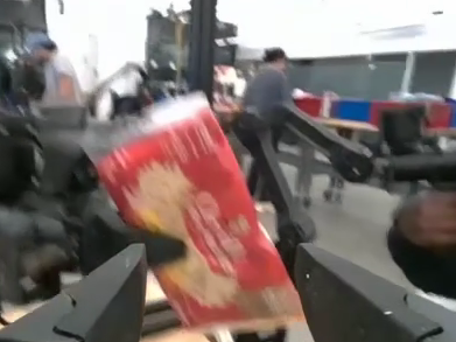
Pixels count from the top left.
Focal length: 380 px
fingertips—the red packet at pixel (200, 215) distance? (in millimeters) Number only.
151
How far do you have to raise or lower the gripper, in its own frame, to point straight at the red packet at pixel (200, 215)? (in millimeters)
down: 50
